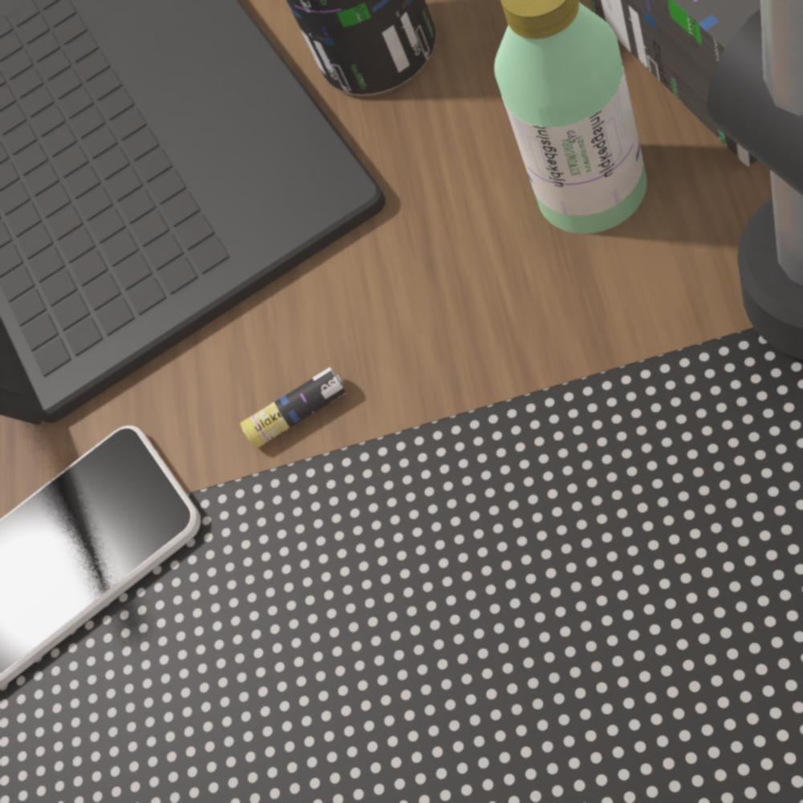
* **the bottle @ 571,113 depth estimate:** 56.6 cm.
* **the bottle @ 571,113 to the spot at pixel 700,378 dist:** 12.8 cm.
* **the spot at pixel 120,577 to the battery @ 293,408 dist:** 11.1 cm.
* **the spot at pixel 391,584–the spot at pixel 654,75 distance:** 28.9 cm.
